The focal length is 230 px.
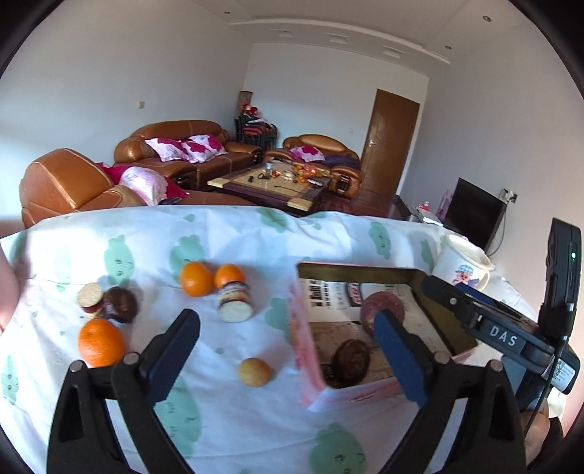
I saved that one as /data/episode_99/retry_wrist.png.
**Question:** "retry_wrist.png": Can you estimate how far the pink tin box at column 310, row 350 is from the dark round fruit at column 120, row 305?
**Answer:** 182mm

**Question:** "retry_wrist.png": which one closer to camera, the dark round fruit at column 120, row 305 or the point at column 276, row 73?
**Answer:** the dark round fruit at column 120, row 305

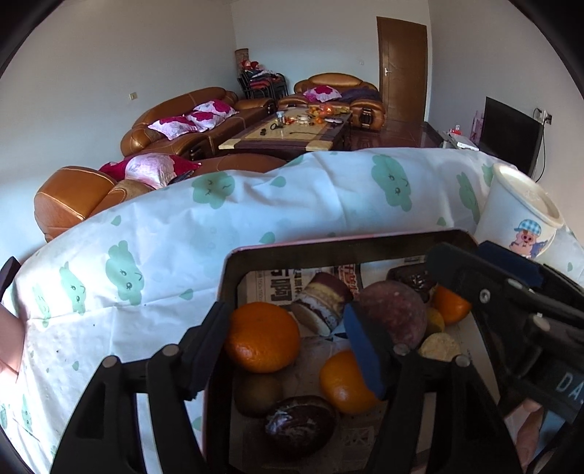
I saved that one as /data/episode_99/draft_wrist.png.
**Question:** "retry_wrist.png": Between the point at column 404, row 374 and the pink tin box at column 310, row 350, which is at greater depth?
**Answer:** the pink tin box at column 310, row 350

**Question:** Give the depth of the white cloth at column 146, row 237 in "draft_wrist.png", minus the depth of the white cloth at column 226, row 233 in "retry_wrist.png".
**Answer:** -85mm

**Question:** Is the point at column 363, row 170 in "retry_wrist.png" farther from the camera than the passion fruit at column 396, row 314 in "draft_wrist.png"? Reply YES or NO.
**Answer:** YES

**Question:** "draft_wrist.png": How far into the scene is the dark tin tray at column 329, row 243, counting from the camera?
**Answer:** 154mm

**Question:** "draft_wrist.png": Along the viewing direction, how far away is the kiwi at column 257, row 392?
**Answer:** 106mm

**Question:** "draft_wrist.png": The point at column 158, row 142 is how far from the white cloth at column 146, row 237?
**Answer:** 2246mm

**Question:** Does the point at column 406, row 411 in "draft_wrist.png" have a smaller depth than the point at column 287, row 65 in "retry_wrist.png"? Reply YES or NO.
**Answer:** YES

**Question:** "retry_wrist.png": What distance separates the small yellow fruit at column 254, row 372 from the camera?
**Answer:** 157mm

